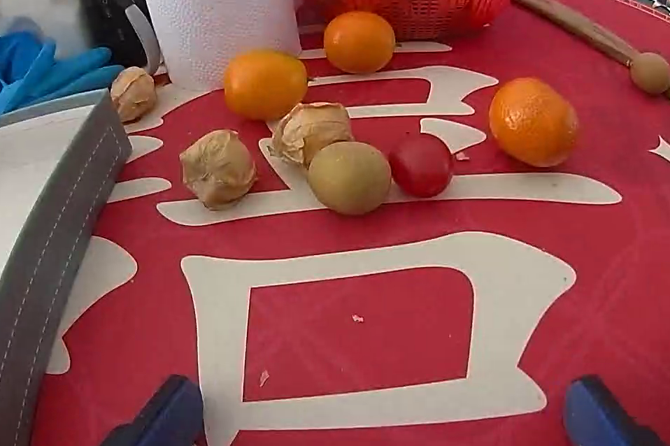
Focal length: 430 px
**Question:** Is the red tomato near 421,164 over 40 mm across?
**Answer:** no

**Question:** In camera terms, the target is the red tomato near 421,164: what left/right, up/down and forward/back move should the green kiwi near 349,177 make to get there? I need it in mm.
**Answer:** right: 23 mm, up: 6 mm, forward: 8 mm

